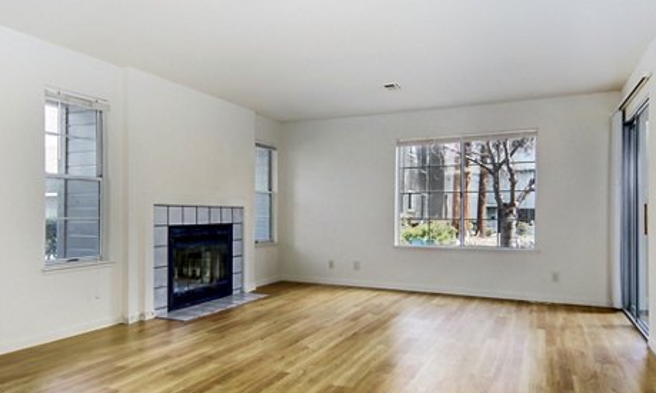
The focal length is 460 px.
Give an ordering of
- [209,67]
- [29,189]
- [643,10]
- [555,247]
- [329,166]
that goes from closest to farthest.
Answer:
[643,10] → [29,189] → [209,67] → [555,247] → [329,166]

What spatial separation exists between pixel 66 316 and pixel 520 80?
16.2 ft

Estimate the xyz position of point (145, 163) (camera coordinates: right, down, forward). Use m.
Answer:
(-1.84, -0.33, 4.80)

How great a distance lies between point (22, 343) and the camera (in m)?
3.75

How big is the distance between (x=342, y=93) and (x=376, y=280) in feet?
8.78

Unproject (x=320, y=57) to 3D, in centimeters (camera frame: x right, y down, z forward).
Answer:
(-6, -125, 426)

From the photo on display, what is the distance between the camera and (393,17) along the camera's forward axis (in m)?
3.37

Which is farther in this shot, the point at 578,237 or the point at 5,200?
the point at 578,237

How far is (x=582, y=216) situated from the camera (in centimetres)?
534

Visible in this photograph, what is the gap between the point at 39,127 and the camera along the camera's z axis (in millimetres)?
3933

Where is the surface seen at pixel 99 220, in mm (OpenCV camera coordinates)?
(-2179, 236, 4544)

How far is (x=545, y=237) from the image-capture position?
552 cm

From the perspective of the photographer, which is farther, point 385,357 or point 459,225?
point 459,225

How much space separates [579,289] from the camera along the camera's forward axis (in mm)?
5320

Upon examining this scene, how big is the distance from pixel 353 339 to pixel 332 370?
79cm

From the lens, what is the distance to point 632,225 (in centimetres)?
471

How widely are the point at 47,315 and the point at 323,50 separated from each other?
3.24 m

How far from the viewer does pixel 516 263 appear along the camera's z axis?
5.65 metres

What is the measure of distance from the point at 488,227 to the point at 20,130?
16.5 feet

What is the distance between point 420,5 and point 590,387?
270 cm

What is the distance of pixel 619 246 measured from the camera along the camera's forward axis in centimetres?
489

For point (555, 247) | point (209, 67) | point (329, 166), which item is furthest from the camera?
point (329, 166)
